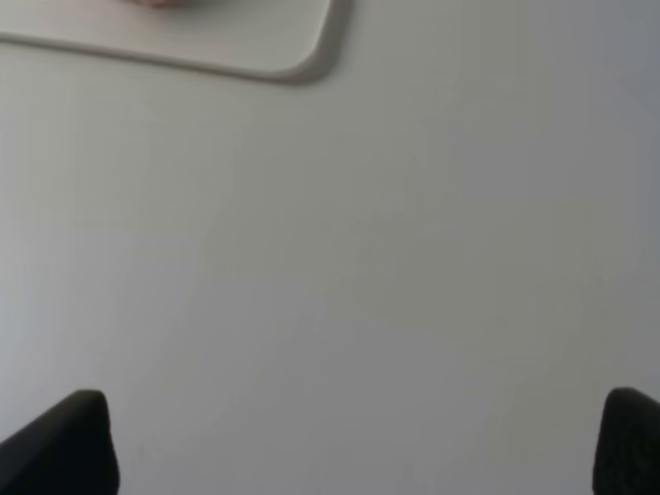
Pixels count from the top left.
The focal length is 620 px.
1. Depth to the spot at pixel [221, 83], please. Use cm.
49.2
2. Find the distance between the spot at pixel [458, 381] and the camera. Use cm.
37.1
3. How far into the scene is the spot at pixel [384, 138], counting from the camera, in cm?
45.7
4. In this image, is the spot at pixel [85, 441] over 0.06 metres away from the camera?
yep
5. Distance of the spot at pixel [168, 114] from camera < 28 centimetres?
nope
